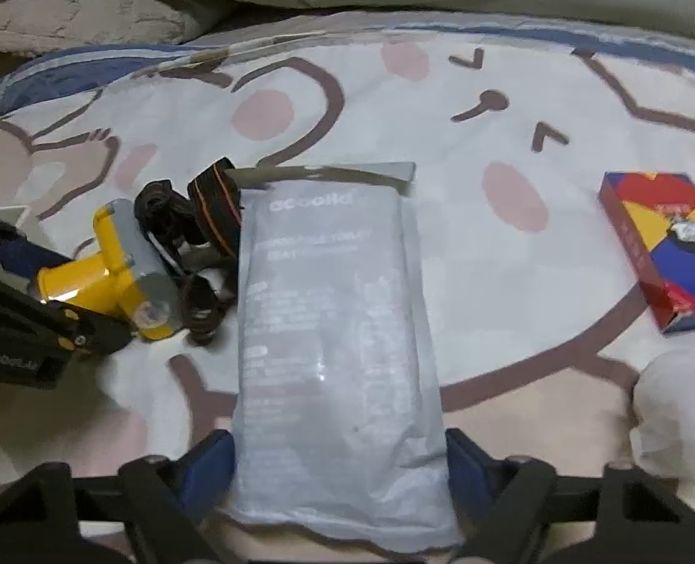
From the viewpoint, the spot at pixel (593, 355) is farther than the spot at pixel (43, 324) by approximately 22 millimetres.
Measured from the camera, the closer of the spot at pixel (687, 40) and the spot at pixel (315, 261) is the spot at pixel (315, 261).
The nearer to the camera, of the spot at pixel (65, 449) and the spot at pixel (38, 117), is the spot at pixel (65, 449).
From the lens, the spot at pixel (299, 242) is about 169 millimetres away.
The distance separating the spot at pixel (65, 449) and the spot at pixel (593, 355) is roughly 237 millimetres.
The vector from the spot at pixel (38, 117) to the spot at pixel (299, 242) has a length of 420 millimetres.
